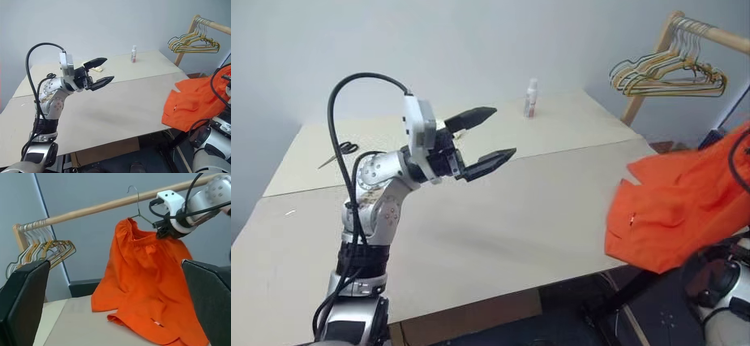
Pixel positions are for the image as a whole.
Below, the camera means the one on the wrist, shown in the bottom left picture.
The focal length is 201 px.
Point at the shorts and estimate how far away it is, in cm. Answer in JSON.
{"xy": [147, 271], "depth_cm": 59.2}
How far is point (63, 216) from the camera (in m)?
0.732
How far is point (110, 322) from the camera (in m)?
0.539
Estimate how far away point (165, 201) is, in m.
0.453
